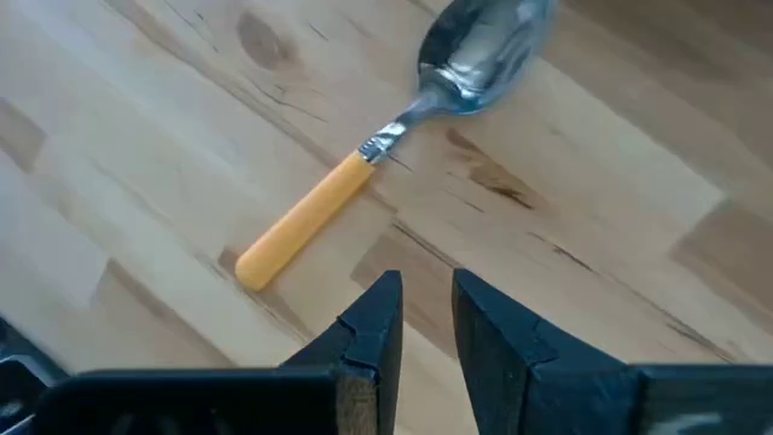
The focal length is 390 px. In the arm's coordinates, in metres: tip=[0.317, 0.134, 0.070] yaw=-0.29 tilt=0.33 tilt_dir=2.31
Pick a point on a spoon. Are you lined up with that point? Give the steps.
Spoon: at (484, 38)
Where the gripper would land: (465, 228)
Gap right in the picture ~ 0.005 m
Gap up in the picture ~ 0.080 m
Picture right, in the arm's axes = (cos(yaw), sin(yaw)) = (cos(-0.29), sin(-0.29)) = (0.958, -0.286)
Picture up, in the arm's axes = (-sin(yaw), cos(yaw)) = (0.286, 0.958)
Move = gap right * picture right + gap up * picture up = 0.005 * (0.958, -0.286) + 0.080 * (0.286, 0.958) = (0.028, 0.075) m
New position = tip + move = (0.317, 0.134) + (0.028, 0.075) = (0.345, 0.209) m
Distance to move = sqrt(0.028**2 + 0.075**2) = 0.080 m
Lined up (within 0.02 m)? 0.080 >= 0.02, so no
